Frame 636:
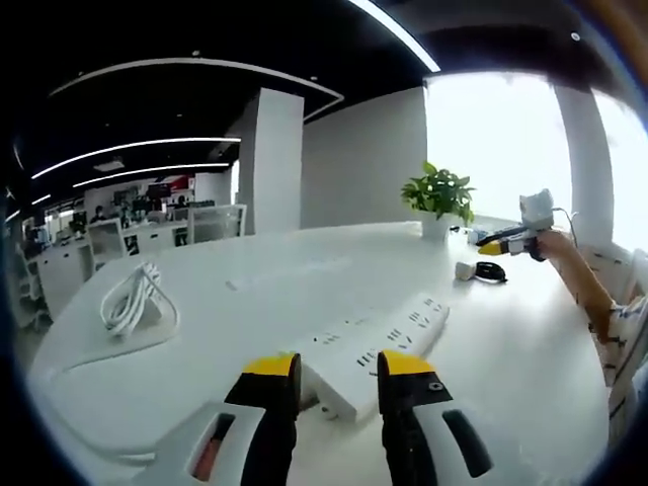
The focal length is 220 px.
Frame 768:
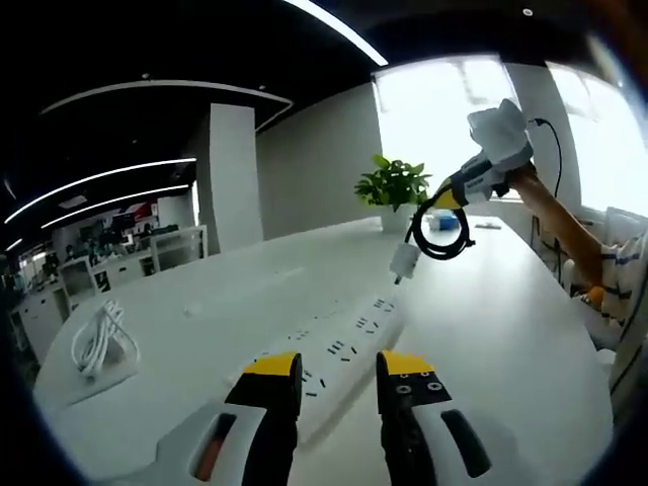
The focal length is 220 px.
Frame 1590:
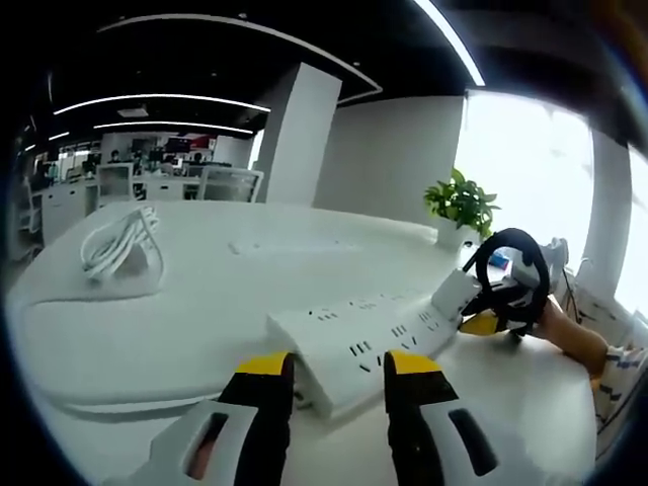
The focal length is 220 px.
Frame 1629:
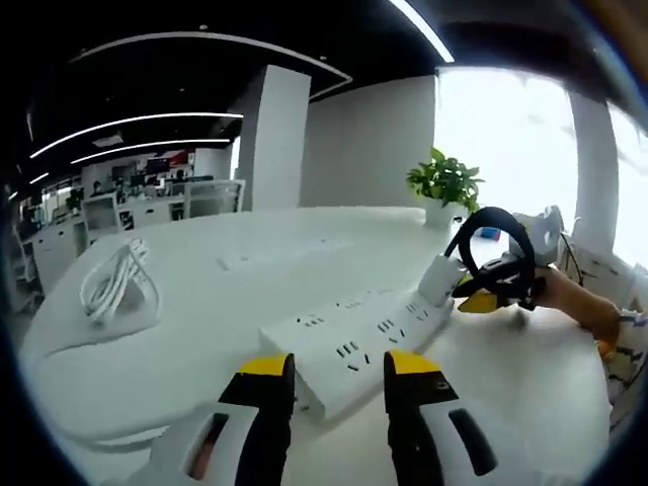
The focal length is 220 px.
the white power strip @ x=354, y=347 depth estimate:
15 centimeters.
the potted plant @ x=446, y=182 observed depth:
78 centimeters.
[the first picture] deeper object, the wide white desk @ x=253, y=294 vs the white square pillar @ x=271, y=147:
The white square pillar.
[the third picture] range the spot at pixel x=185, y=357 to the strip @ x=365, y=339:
13 centimeters.
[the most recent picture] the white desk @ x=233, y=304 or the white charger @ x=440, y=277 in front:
The white charger.
